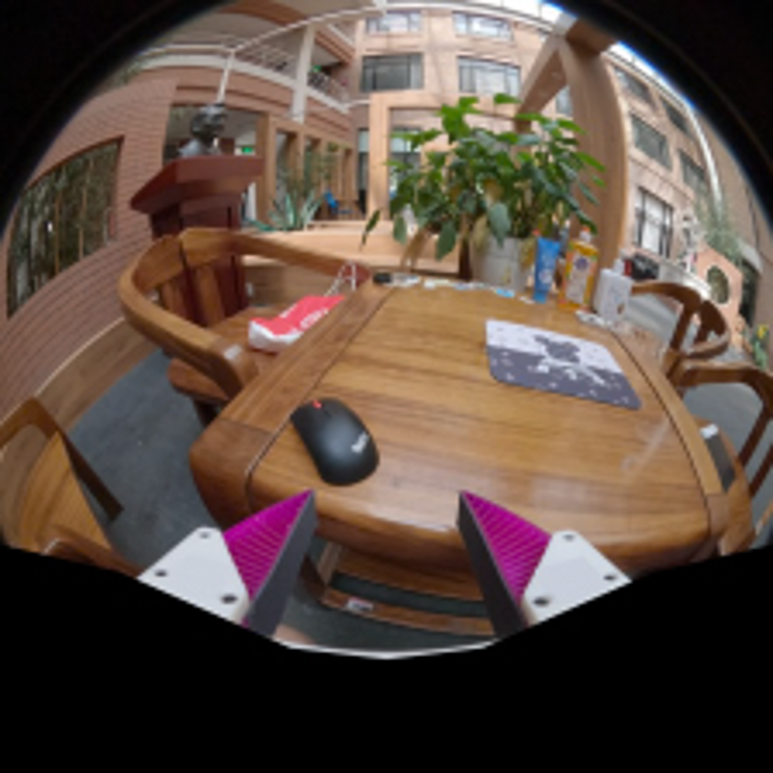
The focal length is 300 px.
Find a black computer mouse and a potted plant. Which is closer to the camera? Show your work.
Black computer mouse: at (336, 439), depth ≈ 24.5 cm
Potted plant: at (477, 181), depth ≈ 86.2 cm
Comparison: 24.5 < 86.2
Closer: black computer mouse
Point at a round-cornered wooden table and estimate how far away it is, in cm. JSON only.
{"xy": [467, 388], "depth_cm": 35.3}
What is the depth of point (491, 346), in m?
0.44
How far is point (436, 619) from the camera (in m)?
0.46
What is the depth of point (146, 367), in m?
1.42
